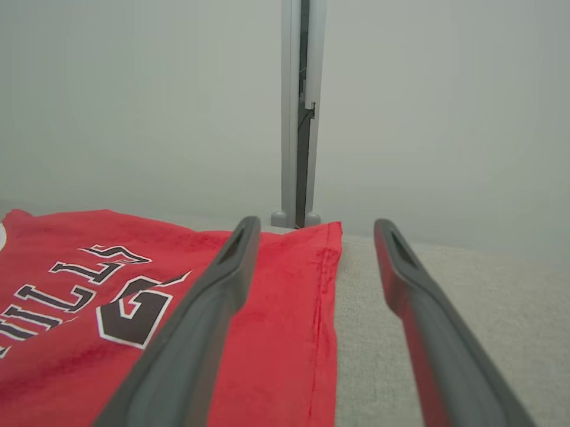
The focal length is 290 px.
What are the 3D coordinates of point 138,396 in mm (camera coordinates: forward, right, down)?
(55, -27, 34)

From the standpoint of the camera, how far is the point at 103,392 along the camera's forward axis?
18.9cm

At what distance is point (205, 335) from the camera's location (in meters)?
0.067

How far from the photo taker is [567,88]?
48.7 centimetres

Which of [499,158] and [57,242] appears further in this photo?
[499,158]

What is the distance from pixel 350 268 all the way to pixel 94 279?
0.814ft

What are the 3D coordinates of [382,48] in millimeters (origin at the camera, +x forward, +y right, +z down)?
(552, 185, -315)

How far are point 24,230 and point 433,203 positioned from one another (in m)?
0.691

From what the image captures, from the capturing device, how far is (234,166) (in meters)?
0.712

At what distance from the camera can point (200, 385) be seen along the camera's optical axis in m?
0.061

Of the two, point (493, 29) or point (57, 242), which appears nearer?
point (57, 242)

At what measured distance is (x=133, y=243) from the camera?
0.330m

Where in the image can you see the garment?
[89,308]

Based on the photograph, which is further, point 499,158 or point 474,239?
point 474,239

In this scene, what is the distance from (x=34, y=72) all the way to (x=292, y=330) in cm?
87.3

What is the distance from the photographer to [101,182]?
813 millimetres

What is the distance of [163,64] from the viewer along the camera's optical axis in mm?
660

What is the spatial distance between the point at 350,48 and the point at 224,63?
0.831 ft
